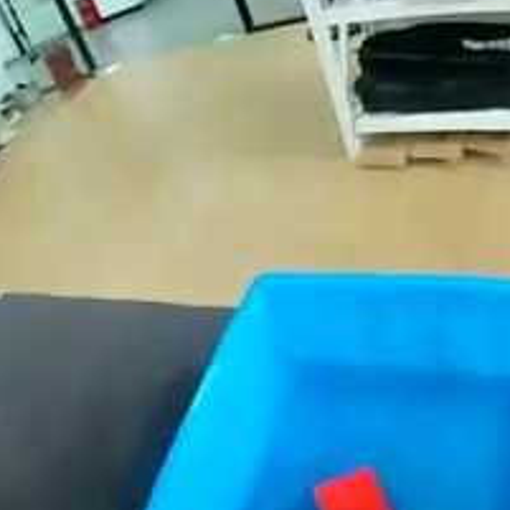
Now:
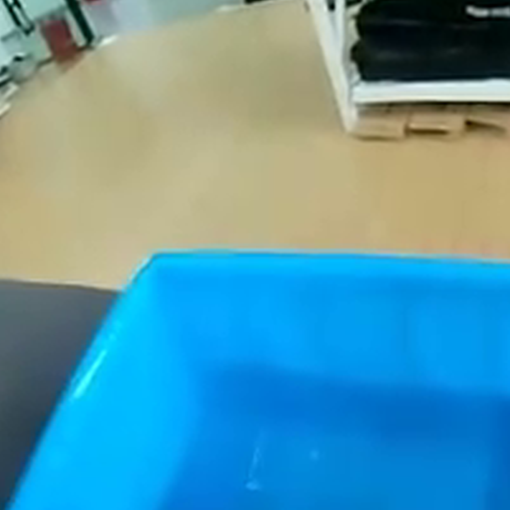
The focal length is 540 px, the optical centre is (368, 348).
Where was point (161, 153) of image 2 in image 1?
[170, 181]
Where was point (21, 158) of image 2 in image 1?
[28, 185]
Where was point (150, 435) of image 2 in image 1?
[257, 412]
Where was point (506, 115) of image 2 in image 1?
[501, 143]
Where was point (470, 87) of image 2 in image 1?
[467, 117]
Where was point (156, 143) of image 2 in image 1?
[164, 171]
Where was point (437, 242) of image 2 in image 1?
[439, 265]
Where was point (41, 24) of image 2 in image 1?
[45, 52]
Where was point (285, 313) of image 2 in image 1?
[363, 319]
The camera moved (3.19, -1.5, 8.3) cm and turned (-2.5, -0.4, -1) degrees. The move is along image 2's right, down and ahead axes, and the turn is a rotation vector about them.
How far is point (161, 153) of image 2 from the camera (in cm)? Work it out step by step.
Match in image 1: (170, 181)
Lens distortion: too large to triangulate
Estimated depth ≈ 185.5 cm
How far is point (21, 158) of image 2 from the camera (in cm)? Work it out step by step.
Match in image 1: (28, 185)
Lens distortion: too large to triangulate
Estimated depth ≈ 225.6 cm
